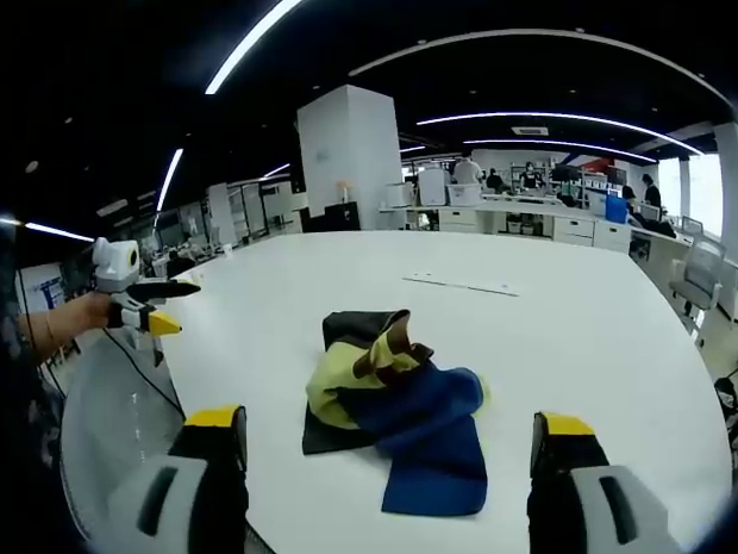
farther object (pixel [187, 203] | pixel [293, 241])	pixel [187, 203]
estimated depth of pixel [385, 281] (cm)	64
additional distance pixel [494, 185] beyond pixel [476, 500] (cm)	456
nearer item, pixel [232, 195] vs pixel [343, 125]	pixel [343, 125]
